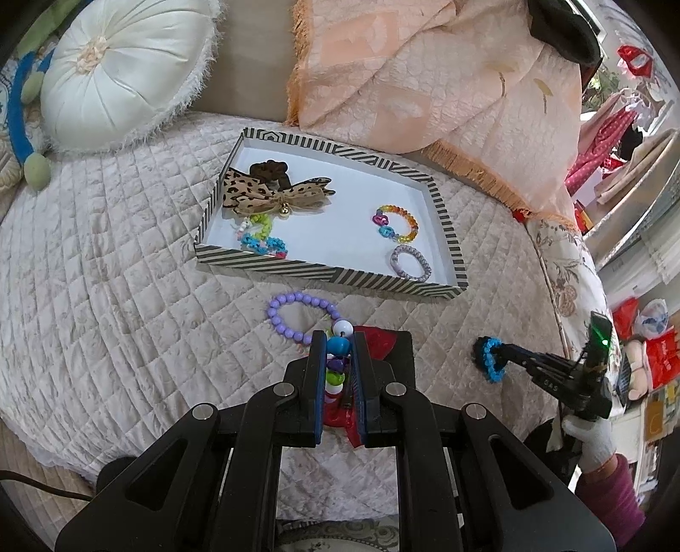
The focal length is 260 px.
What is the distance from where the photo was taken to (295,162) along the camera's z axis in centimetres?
37.5

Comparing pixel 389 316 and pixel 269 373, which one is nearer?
pixel 269 373

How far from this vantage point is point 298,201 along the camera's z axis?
0.318 m

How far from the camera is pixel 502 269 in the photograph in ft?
1.416

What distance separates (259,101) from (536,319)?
2.306 feet

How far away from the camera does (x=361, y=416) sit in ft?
0.233

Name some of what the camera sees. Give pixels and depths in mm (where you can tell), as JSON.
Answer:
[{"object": "multicoloured bracelet", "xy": [338, 361]}, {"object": "striped tray", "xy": [336, 276], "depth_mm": 279}]

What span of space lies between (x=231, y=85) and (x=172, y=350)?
1.615ft

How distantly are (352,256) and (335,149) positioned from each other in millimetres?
188

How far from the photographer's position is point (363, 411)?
0.233 feet

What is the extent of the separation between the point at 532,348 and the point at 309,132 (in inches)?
22.49

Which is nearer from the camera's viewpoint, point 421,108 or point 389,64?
point 389,64

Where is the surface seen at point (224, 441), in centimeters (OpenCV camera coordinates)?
(-3.3, 4.8, 6.1)

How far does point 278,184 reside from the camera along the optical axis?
13.42 inches

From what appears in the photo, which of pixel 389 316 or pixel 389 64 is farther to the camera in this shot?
pixel 389 64

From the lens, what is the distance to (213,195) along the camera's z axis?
260 mm

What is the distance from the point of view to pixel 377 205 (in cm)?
38.4

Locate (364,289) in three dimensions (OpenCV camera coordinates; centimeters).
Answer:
(3.3, 1.3, 30.5)
